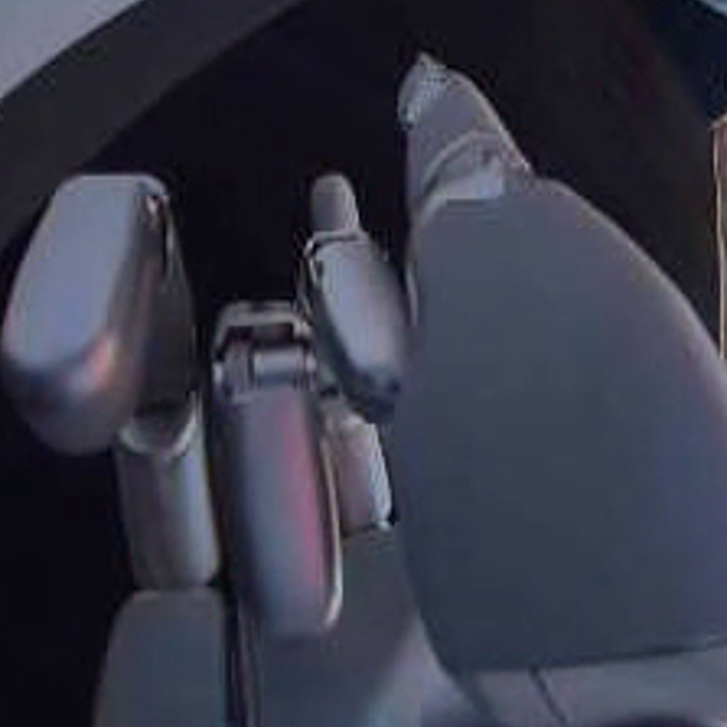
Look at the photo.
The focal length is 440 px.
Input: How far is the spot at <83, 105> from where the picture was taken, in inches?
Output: 8.8 inches
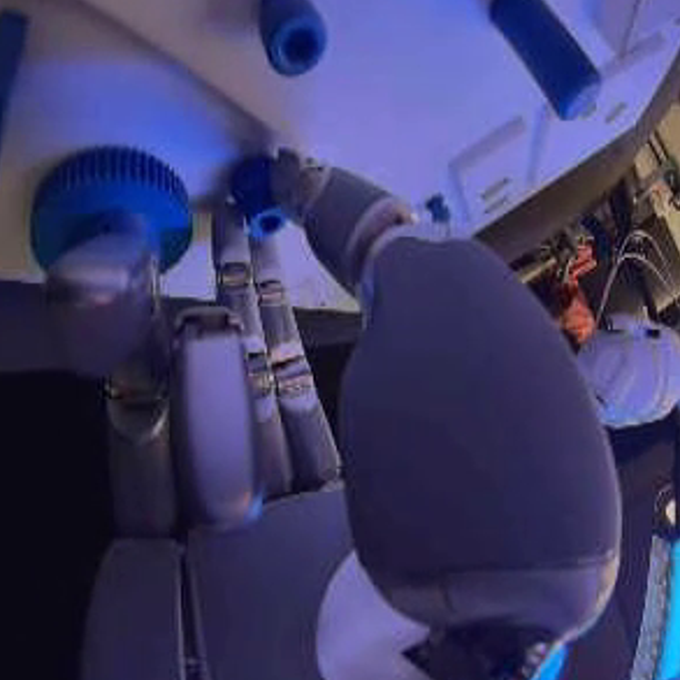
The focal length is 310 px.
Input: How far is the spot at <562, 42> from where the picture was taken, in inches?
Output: 2.2 inches
